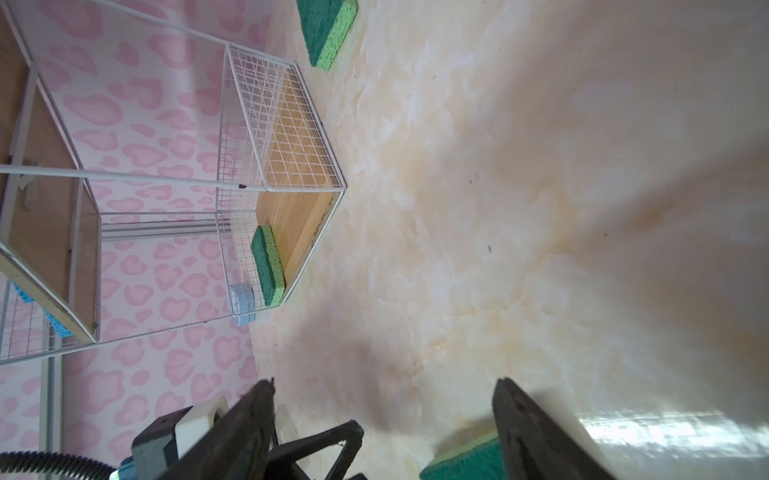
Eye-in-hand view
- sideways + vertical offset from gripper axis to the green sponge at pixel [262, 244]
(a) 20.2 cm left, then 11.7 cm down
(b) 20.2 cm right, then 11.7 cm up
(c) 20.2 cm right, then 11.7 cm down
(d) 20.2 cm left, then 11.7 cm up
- a
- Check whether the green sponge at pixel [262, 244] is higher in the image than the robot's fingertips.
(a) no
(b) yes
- b
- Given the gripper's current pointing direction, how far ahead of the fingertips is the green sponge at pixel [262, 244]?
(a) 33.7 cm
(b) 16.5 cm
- a
